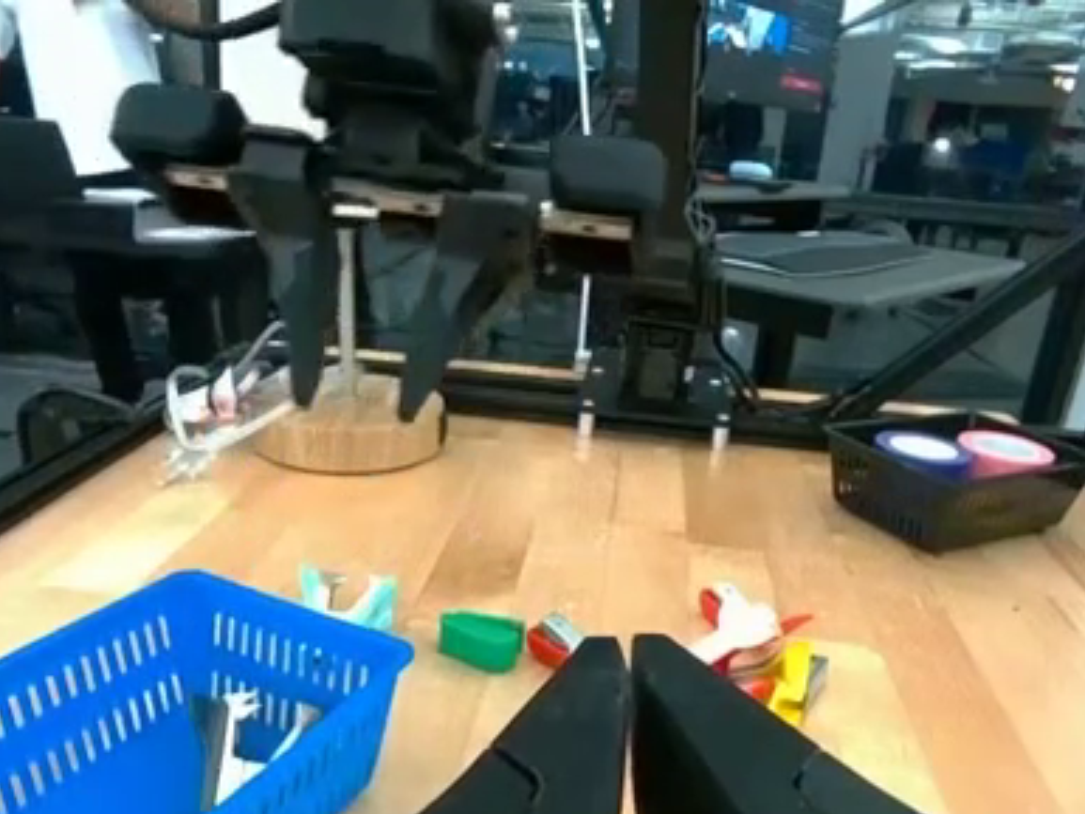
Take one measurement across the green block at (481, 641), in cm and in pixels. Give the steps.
Actual size ≈ 3.8 cm
Edges: (441, 635), (518, 648)
Apparent size = √((518 − 441)² + (648 − 635)²) = 78 px
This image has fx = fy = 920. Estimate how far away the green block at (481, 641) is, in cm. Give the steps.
Distance = focal length × actual size ÷ apparent size = 920 × 3.8 ÷ 78 = 44.8 cm
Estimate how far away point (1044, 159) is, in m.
3.437
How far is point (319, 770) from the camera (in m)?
0.294
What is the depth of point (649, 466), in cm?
69.5
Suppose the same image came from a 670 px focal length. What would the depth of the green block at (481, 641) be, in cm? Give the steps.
Distance = focal length × actual size ÷ apparent size = 670 × 3.8 ÷ 78 = 32.6 cm
